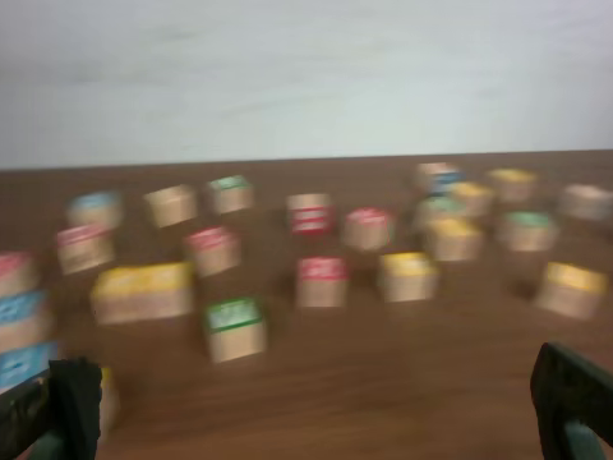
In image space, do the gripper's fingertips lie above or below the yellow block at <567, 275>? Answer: below
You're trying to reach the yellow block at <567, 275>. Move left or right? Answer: right
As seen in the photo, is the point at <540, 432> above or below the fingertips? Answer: below
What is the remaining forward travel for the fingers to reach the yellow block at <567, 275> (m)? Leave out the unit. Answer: 0.247
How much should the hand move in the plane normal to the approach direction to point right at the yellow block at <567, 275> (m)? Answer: right by 0.239 and down by 0.128
